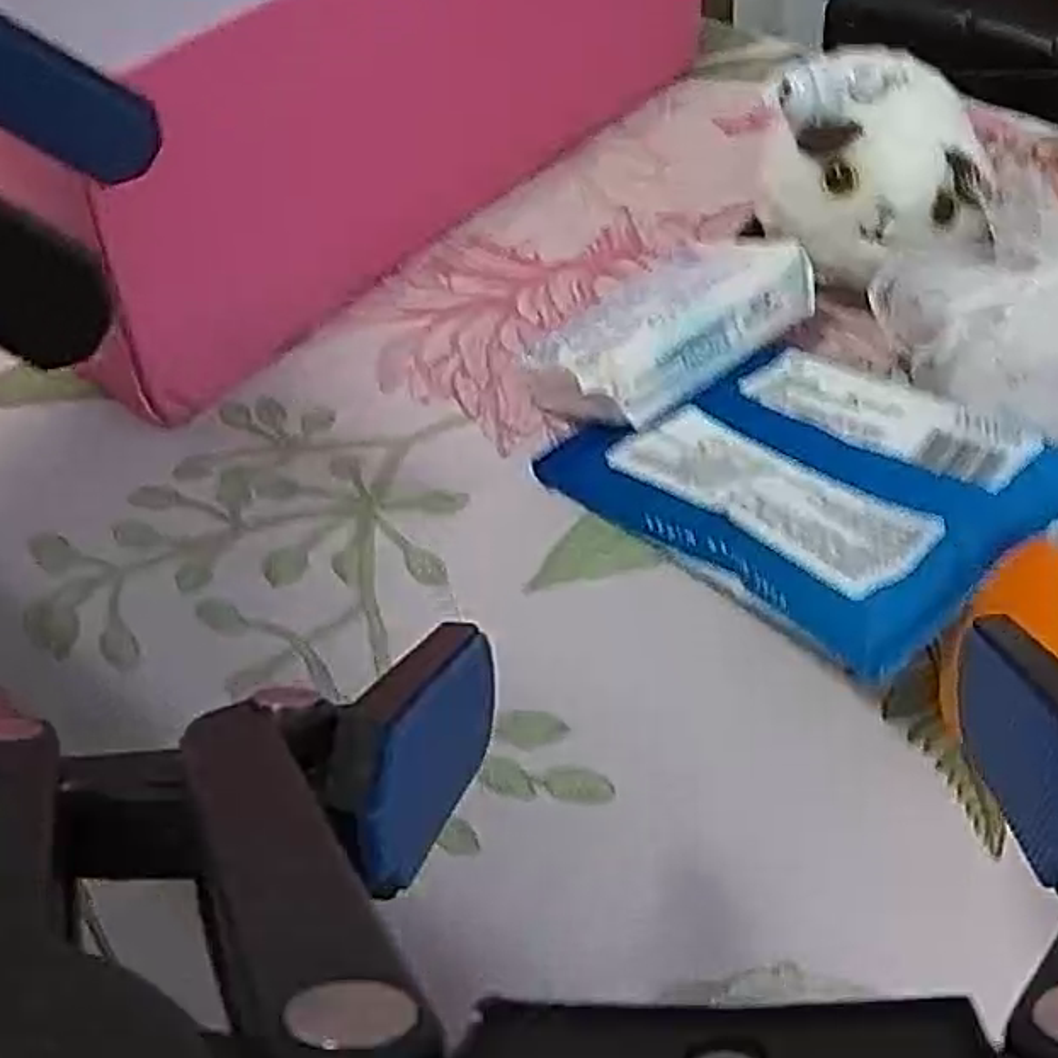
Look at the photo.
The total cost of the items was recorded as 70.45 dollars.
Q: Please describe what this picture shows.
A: A dark gripper with blue pads is positioned over a floral-patterned surface holding a pink box, a blue package, a small whitish carton, a white toy animal with dark markings, and a partly visible orange object.
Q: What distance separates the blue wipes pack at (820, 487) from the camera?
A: around 297 mm
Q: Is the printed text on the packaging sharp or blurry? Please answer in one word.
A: Blurry
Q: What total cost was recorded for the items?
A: The recorded total cost was 70.45 dollars.
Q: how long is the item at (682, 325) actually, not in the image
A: around 86 mm
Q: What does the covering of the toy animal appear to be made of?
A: Soft, plush fabric
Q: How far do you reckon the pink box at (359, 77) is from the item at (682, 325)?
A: around 124 mm
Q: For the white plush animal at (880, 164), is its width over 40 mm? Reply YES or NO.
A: YES
